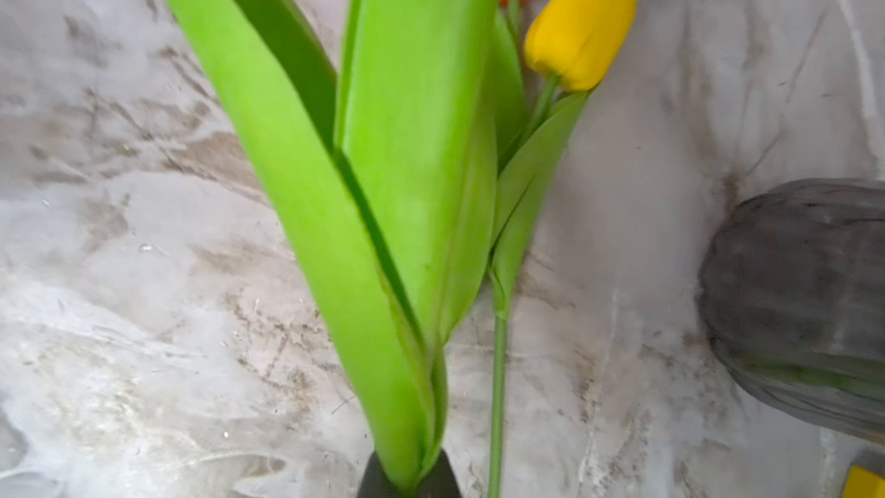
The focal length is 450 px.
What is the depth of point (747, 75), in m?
0.23
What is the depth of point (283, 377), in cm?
18.7
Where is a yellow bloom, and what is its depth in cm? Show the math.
Location: (583, 23)
Opposite edges: (551, 0), (621, 45)
Size in pixels = sqrt((621 - 551)^2 + (45 - 0)^2) = 83 px
Real size: about 3.0 cm
Depth = focal length * real size / size in pixels = 450 * 3.0 / 83 = 16.3 cm
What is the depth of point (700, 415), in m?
0.23
